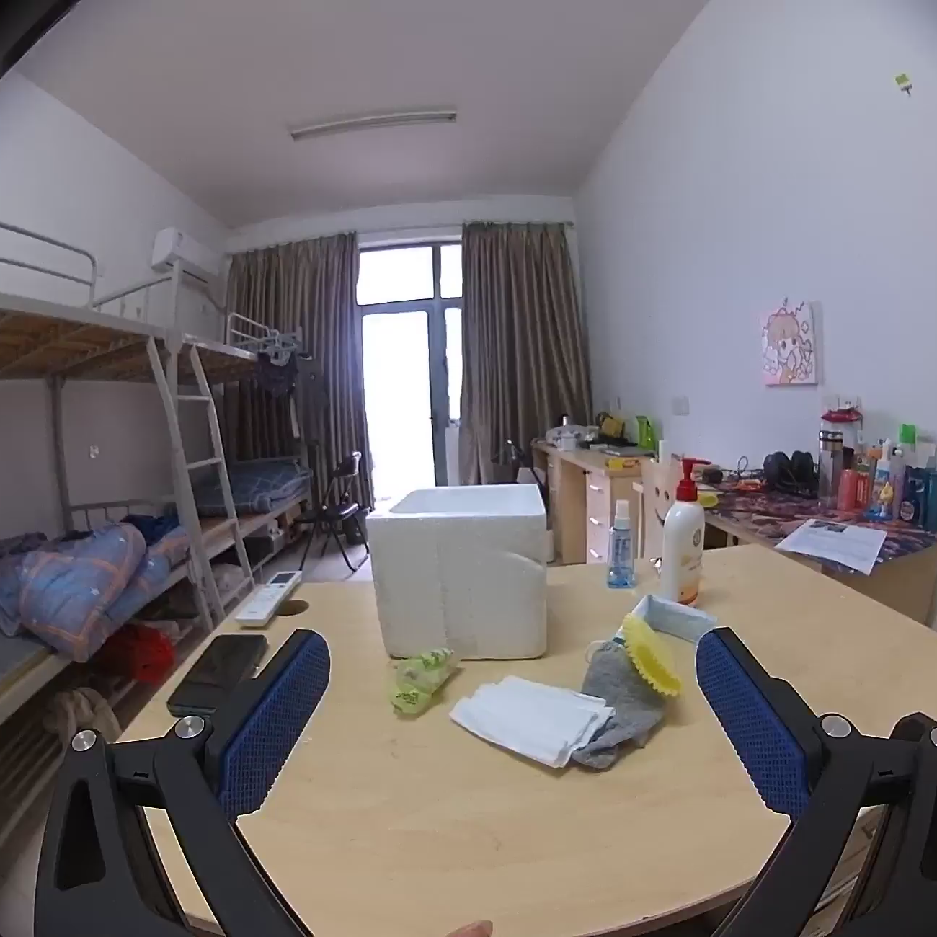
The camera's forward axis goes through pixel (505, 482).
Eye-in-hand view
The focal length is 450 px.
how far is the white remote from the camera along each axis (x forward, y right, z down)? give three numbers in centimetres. 52.9, -35.1, 15.0
